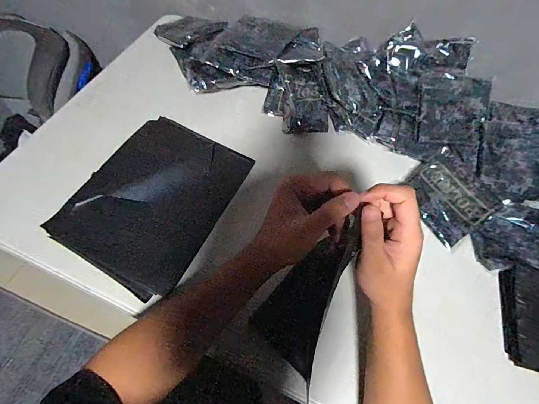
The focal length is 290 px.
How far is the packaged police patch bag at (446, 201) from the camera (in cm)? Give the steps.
Endpoints: (418, 164), (478, 227)
True span ≈ 14.6 cm
Span in pixels = √((478 - 418)² + (227 - 164)²) = 87 px
Depth = focal length · true span / span in pixels = 290 · 14.6 / 87 = 48.7 cm
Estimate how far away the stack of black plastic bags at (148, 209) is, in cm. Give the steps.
Endpoints: (194, 131), (98, 269)
True span ≈ 26.5 cm
Span in pixels = √((194 - 98)² + (269 - 131)²) = 168 px
Depth = focal length · true span / span in pixels = 290 · 26.5 / 168 = 45.7 cm
